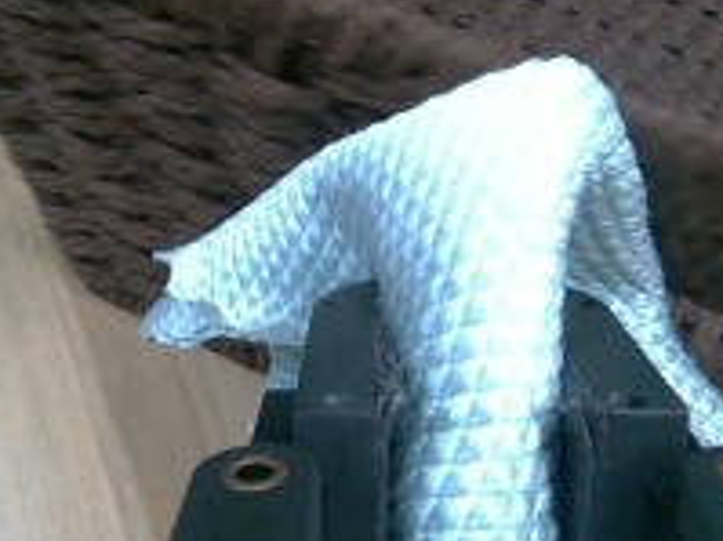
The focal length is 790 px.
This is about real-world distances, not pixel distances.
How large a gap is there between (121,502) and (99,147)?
0.086 meters

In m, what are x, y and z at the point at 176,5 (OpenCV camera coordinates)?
(-0.026, -0.037, 0.113)

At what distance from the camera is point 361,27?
95 mm

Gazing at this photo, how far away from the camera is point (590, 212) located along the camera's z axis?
0.279 feet

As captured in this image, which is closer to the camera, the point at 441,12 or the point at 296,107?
the point at 296,107

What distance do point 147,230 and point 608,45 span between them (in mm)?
173

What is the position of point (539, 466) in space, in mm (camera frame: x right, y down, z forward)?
(18, 19, 77)

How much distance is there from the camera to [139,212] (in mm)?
166

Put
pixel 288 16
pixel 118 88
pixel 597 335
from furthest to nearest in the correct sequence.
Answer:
pixel 118 88 > pixel 288 16 > pixel 597 335

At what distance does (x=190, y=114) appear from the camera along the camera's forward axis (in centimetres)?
13.2

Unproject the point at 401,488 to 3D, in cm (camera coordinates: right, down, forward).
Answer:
(0.4, 2.2, 7.8)

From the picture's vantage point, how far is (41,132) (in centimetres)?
15.8

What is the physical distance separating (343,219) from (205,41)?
41 mm

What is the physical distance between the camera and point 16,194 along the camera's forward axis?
231 millimetres

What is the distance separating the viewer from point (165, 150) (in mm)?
143

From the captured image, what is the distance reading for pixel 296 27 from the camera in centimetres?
10.5

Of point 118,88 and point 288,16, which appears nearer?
point 288,16

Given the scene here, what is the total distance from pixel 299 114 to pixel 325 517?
0.054m

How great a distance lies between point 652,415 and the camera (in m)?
0.070

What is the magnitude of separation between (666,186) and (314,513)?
5.0 centimetres

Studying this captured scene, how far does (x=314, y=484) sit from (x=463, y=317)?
0.023m

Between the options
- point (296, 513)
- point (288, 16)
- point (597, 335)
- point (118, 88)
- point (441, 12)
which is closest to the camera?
point (296, 513)

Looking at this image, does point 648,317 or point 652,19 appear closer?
point 648,317
